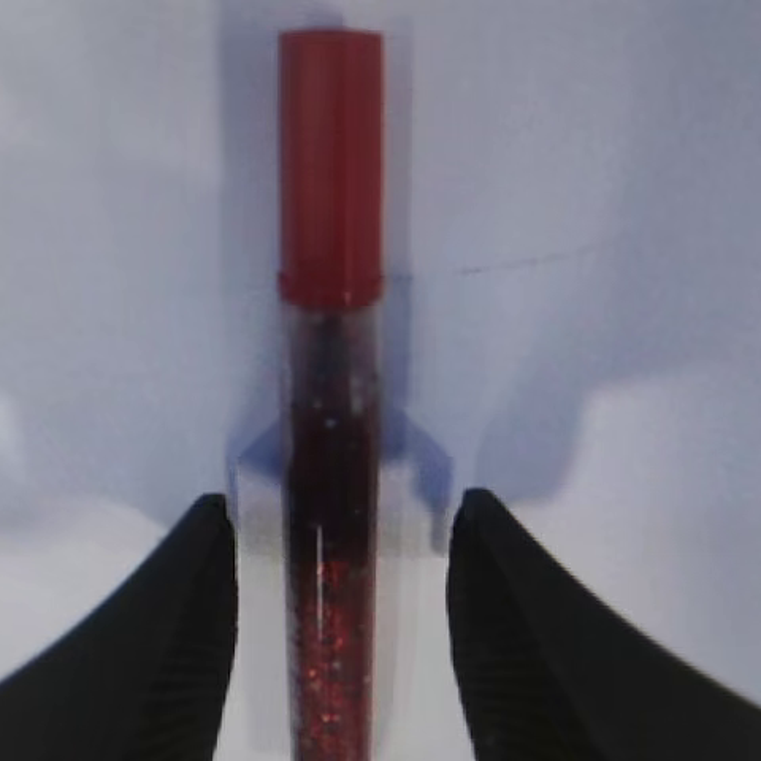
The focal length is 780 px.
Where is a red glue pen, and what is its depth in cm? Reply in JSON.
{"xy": [330, 67], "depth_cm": 8.9}
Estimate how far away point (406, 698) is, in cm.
14.3
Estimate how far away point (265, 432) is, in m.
0.12
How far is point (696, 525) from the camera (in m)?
0.12
